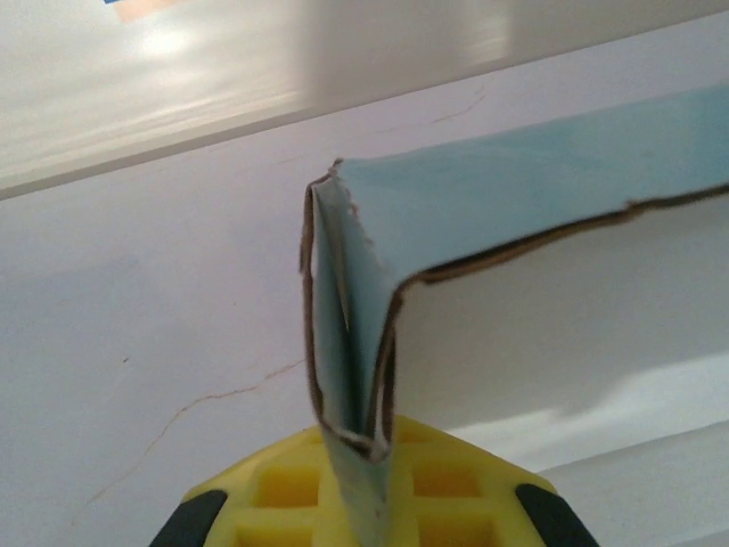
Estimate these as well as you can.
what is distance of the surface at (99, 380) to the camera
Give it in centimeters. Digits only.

25.2

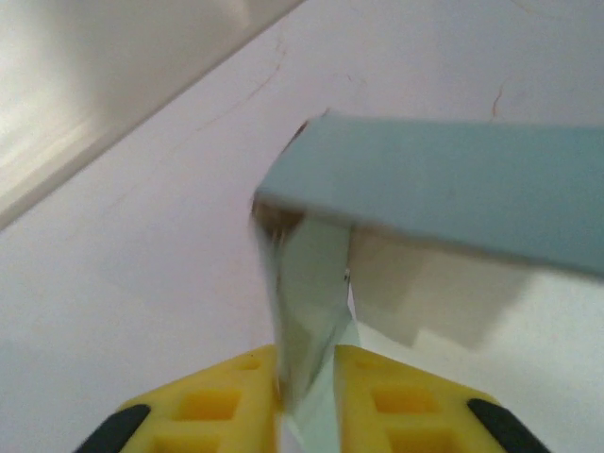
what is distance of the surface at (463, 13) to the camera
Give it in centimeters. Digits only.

25.9

